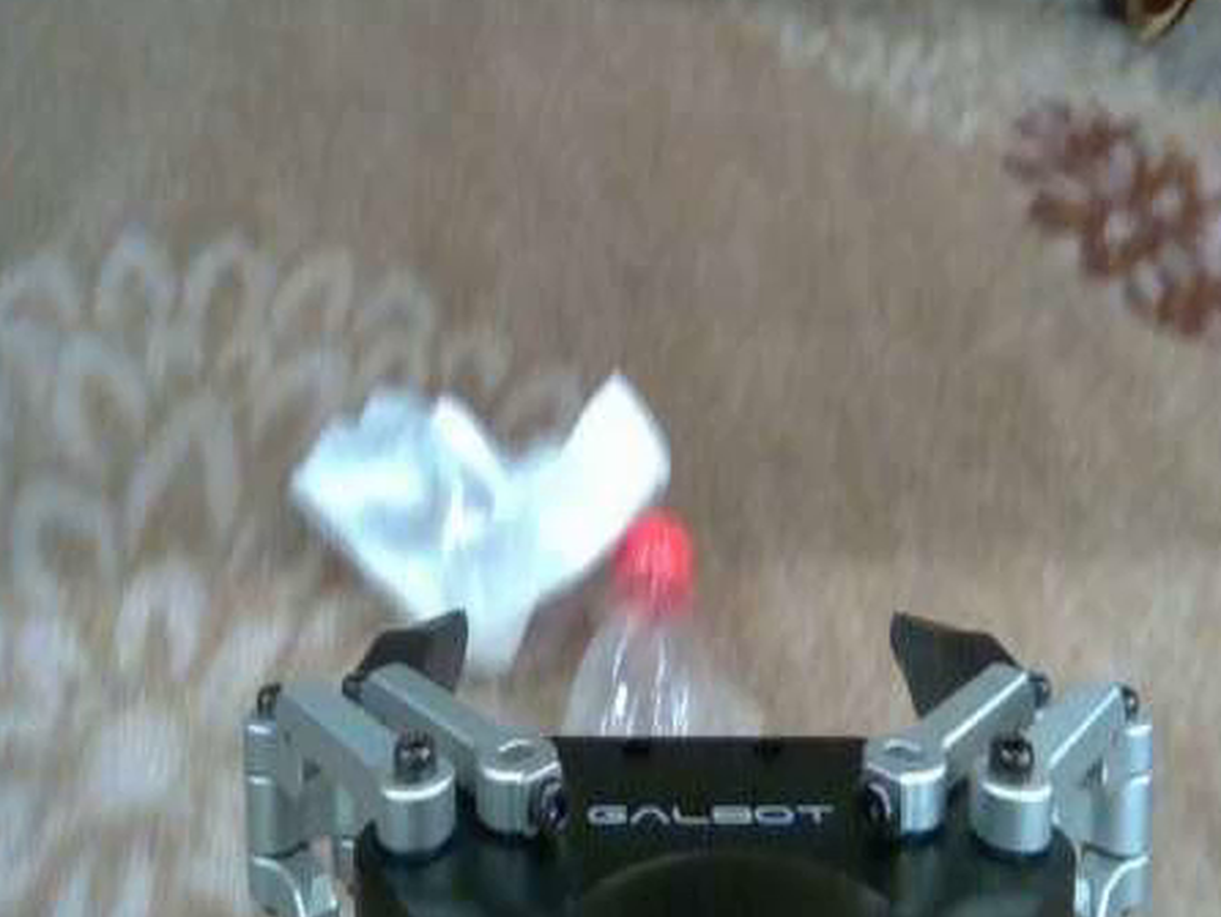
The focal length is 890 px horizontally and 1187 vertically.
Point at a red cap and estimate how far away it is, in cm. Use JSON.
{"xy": [655, 557], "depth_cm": 34.3}
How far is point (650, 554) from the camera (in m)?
0.343
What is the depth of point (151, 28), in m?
0.542
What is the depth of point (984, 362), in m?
0.512
